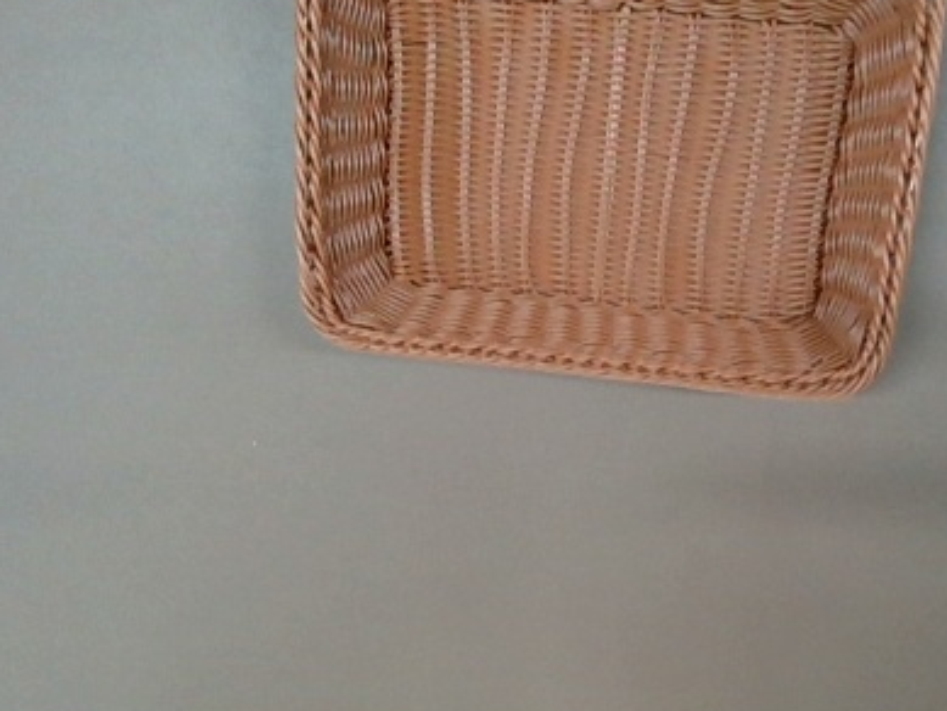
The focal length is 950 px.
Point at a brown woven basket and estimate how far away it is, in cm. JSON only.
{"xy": [612, 142], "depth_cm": 57.4}
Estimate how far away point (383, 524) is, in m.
0.65
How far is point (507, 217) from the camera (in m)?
0.59
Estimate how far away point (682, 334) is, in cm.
58.5
